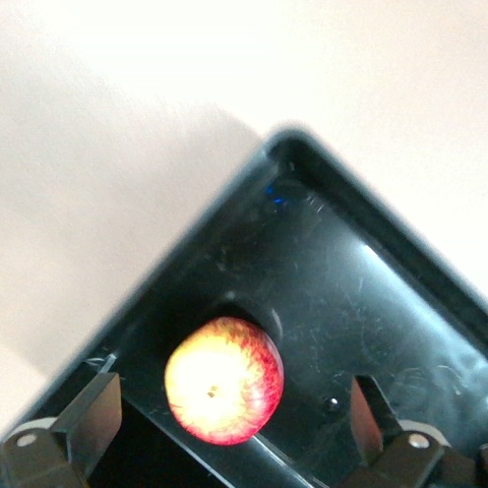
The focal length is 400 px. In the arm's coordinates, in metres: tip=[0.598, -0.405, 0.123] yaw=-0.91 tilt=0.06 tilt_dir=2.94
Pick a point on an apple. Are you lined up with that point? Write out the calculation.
Apple: at (223, 379)
Where the gripper would land: (250, 332)
Error right in the picture: about -0.014 m
Error up in the picture: about -0.020 m
Picture right, in the arm's axes = (cos(yaw), sin(yaw)) = (cos(-0.91), sin(-0.91)) = (0.614, -0.790)
Picture up, in the arm's axes = (-sin(yaw), cos(yaw)) = (0.790, 0.614)
Move = error right * picture right + error up * picture up = -0.014 * (0.614, -0.790) + (-0.020) * (0.790, 0.614) = (-0.024, -0.001) m
New position = tip + move = (0.598, -0.405) + (-0.024, -0.001) = (0.574, -0.406) m
Distance to move = sqrt((-0.024)^2 + (-0.001)^2) = 0.024 m
Lined up (within 0.02 m)? 0.024 >= 0.02, so no
